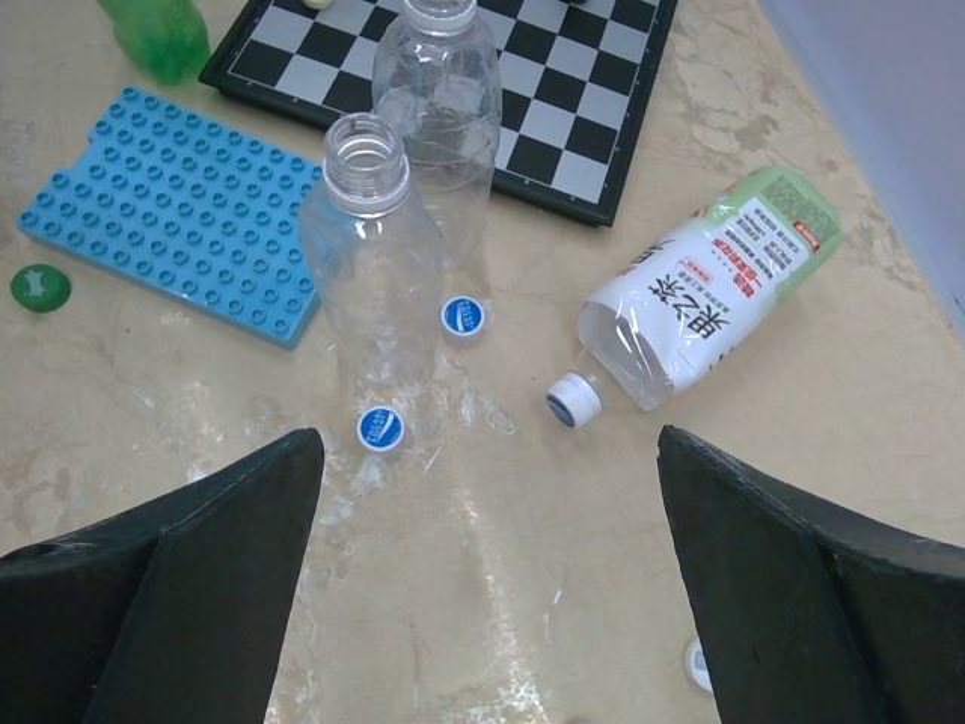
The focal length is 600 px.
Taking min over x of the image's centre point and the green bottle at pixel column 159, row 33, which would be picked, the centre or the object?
The object.
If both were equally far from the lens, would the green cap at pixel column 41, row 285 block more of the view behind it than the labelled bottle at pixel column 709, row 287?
No.
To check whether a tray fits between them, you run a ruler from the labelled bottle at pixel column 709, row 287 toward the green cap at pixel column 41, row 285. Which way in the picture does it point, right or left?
Left.
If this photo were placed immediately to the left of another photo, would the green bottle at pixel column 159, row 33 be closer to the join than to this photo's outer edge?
No.
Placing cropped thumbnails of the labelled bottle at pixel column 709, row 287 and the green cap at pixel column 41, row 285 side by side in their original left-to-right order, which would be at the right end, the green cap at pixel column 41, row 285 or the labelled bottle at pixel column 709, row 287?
The labelled bottle.
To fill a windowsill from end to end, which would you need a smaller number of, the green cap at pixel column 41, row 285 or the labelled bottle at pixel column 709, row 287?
The labelled bottle.
